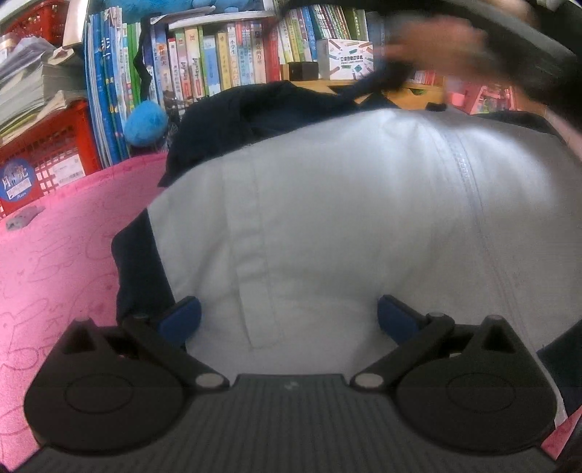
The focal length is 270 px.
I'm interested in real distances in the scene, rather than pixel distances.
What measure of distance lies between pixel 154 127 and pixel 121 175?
0.09 meters

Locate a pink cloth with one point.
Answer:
[55,262]

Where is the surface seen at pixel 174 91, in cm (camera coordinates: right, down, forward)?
(-20.2, -25.0, 39.6)

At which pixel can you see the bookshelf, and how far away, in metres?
(218, 62), 0.414 metres

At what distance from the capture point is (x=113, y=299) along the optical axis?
0.16 meters

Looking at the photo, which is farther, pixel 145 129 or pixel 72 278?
pixel 145 129

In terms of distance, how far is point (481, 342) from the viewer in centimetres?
6.3

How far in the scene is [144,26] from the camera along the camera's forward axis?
0.30 meters

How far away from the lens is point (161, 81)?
1.231 ft

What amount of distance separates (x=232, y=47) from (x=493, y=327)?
21.06 inches

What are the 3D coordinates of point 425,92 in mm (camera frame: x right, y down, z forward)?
(354, -370, 574)

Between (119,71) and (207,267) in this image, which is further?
(119,71)

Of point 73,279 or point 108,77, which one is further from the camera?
point 108,77

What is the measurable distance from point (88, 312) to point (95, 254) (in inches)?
2.85

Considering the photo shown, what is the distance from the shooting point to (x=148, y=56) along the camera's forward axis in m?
0.34

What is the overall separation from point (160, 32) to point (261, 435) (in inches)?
20.38

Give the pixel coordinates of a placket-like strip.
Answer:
[255, 273]

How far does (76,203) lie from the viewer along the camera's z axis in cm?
29.0

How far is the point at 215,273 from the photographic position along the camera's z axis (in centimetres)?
13.0

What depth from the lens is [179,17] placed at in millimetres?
323

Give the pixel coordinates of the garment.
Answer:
(346, 218)
